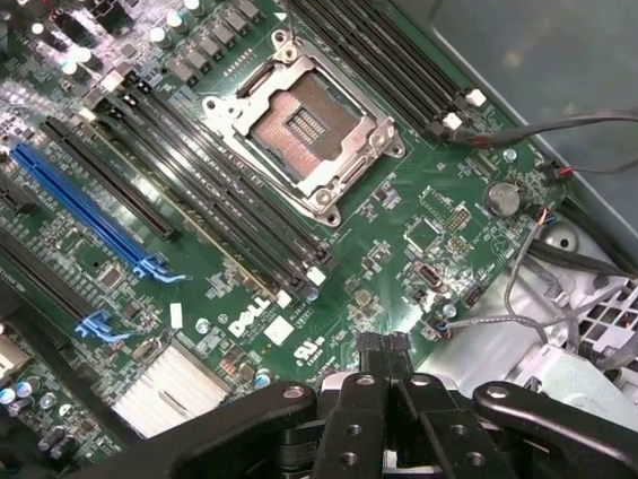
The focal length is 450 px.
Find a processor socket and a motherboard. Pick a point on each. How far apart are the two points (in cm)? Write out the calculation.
Processor socket: at (299, 122), depth ≈ 25.6 cm
Motherboard: at (232, 196), depth ≈ 24.7 cm
Offset across the image ≈ 5.6 cm
Depth offset = 25.6 - 24.7 = 0.9 cm
Total distance = √(offset across the image² + depth offset²) = √(5.6² + 0.9²) = 5.7 cm
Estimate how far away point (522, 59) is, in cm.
22.6
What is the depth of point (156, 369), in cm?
23.4
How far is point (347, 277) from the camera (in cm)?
25.7
